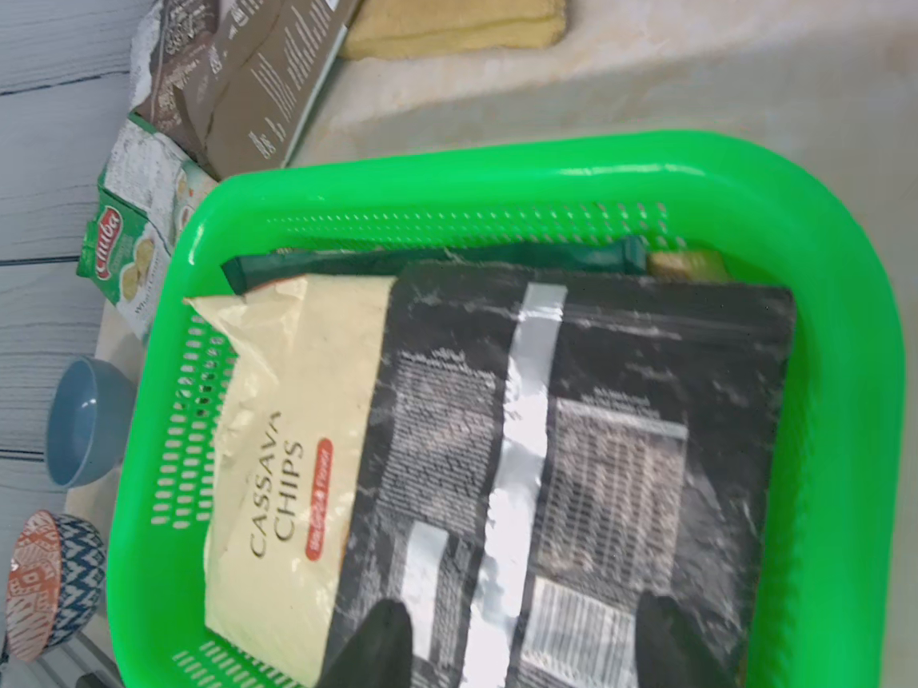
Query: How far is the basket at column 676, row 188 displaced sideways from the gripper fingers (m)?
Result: 0.05 m to the right, roughly.
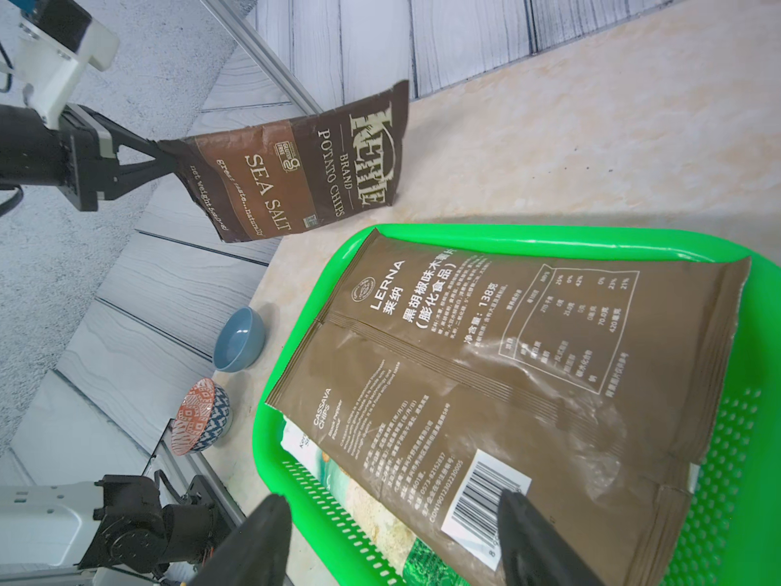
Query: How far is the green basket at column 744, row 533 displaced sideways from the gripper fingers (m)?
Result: 0.14 m to the right, roughly.
